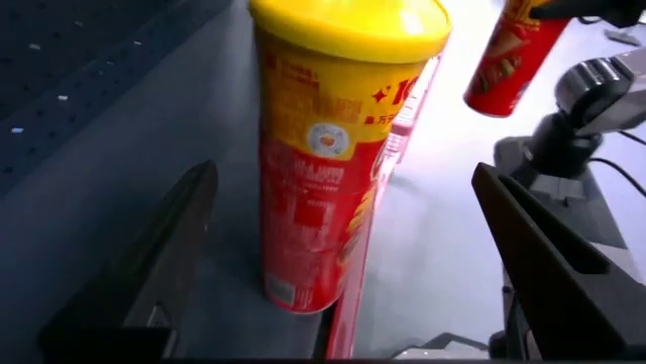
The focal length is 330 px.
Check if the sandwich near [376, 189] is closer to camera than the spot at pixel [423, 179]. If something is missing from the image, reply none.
none
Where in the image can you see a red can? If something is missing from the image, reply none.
[510, 56]
